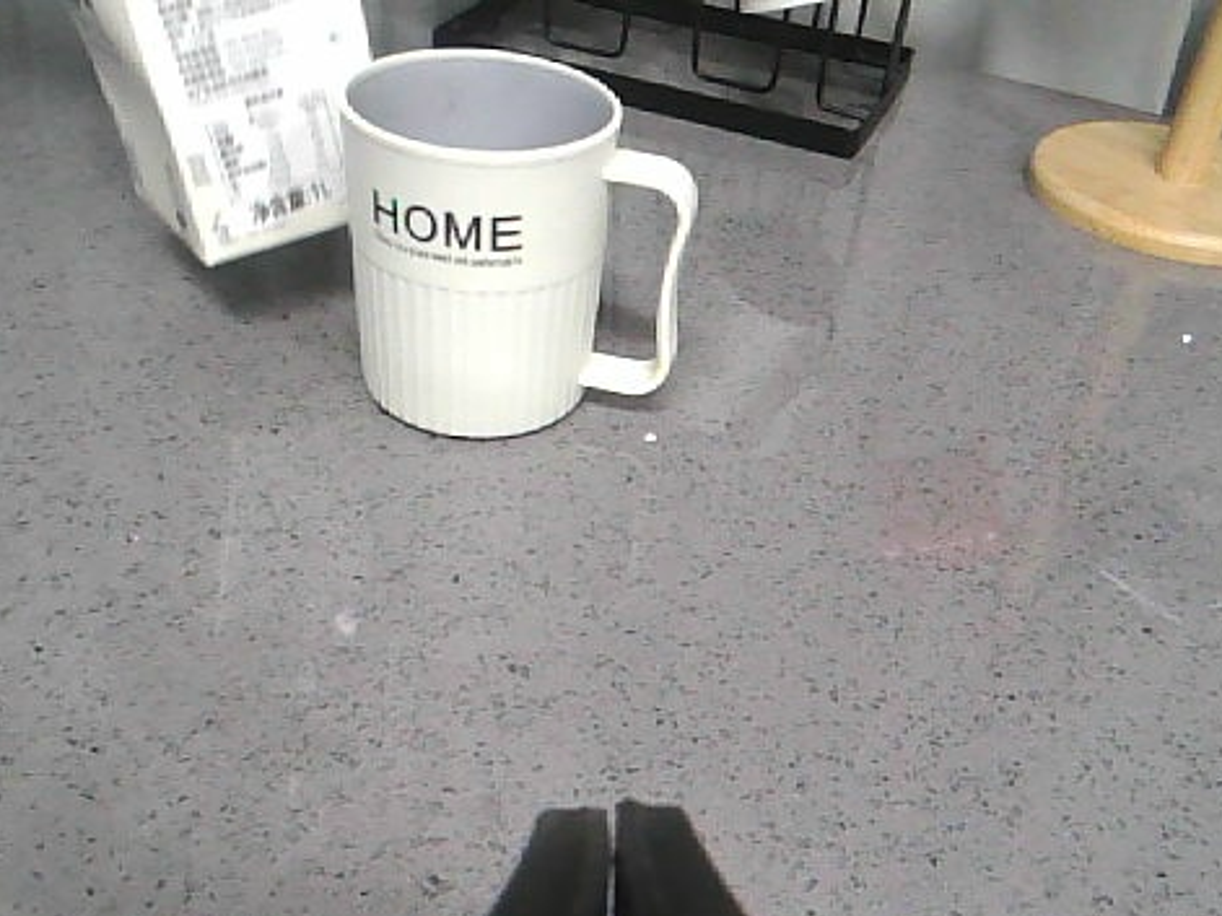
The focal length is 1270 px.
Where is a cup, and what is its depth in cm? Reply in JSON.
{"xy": [486, 156], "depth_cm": 35.1}
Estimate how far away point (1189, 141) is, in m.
0.604
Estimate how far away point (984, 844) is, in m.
0.305
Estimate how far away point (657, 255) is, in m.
0.528
